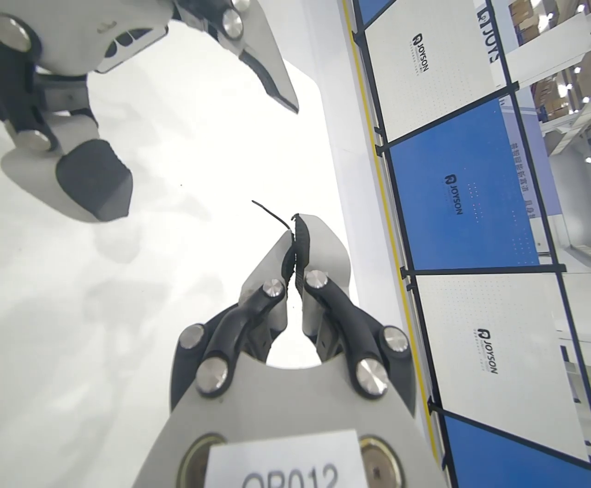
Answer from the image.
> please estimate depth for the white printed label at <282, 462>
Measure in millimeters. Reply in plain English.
The white printed label at <282, 462> sits 43 mm from the camera.
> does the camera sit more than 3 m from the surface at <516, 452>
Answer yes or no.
no
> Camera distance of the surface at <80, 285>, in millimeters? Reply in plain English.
The camera sees the surface at <80, 285> at a depth of 203 mm.
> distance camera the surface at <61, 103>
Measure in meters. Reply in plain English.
From where the picture was taken, the surface at <61, 103> is about 0.086 m away.
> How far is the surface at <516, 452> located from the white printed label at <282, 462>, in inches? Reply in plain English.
The straight-line distance between the surface at <516, 452> and the white printed label at <282, 462> is 105.3 in.
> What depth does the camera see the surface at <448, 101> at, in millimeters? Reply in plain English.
The surface at <448, 101> sits 1866 mm from the camera.
